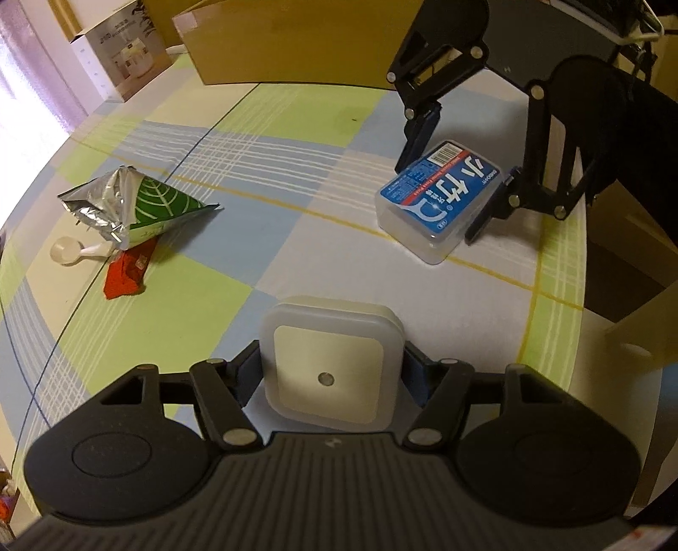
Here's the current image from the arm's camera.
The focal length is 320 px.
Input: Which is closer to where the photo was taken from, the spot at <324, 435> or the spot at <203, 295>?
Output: The spot at <324, 435>.
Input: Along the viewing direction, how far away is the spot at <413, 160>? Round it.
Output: 21 cm.
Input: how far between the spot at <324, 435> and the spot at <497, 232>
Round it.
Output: 19 cm.
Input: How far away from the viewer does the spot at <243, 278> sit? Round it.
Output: 22 cm.
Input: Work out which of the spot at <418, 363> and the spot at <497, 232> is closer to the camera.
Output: The spot at <418, 363>.
